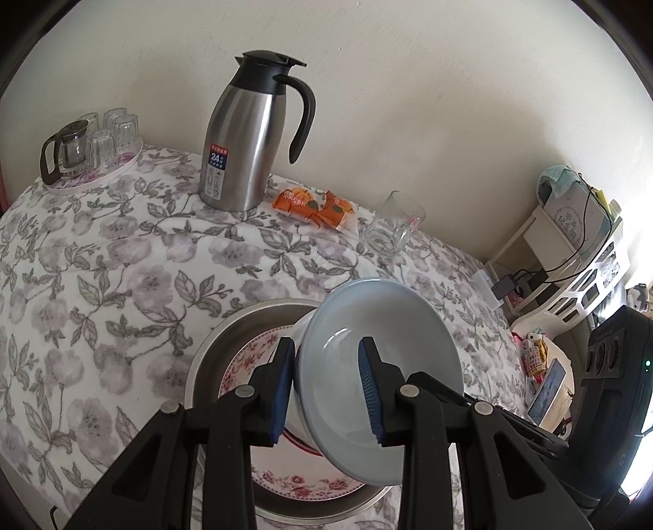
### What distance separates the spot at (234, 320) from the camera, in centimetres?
about 23.0cm

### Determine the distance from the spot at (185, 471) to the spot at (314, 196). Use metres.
about 0.470m

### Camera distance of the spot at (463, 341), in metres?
about 0.426m

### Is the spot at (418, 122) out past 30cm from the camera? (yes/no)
yes

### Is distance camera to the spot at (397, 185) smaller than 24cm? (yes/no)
no

